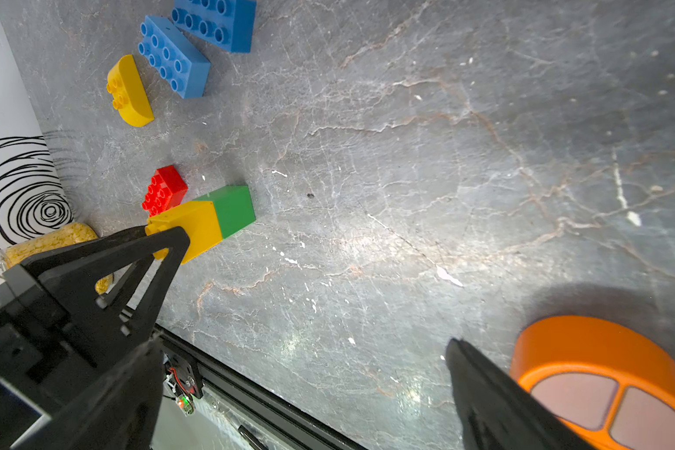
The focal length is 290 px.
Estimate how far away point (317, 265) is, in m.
0.238
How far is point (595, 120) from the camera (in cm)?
12.2
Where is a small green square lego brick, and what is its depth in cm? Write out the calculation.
Location: (232, 197)
Edge pixels: (218, 189), (241, 228)
Size in pixels = √((241 − 218)² + (228 − 189)²) = 45 px
Physical size ≈ 3.6 cm
Depth = focal length × physical size ÷ size in pixels = 290 × 3.6 ÷ 45 = 23.2 cm
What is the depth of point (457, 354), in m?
0.091
